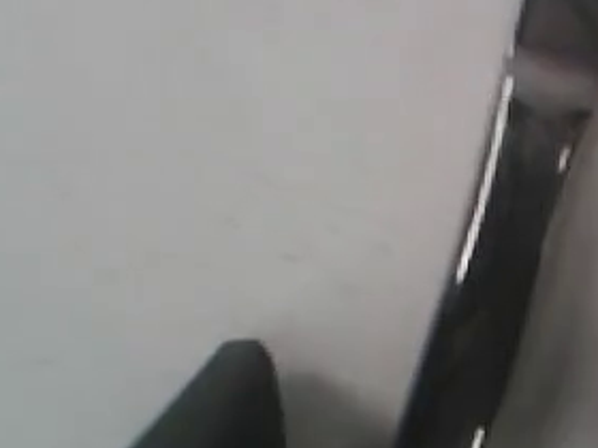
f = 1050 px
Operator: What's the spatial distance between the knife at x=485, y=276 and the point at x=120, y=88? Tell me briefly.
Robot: roughly 4.8 cm
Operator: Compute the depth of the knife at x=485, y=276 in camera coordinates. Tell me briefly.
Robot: Approximately 12.4 cm.
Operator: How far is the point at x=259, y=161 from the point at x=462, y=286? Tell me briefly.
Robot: I'd say 2.8 cm.
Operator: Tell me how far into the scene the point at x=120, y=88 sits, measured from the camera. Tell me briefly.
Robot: Roughly 12.5 cm from the viewpoint.
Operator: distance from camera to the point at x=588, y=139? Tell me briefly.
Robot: Its depth is about 12.1 cm.
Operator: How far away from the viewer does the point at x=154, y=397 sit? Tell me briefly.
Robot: That's 13.1 cm.
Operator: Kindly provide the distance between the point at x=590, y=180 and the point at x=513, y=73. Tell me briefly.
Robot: That's roughly 1.6 cm.
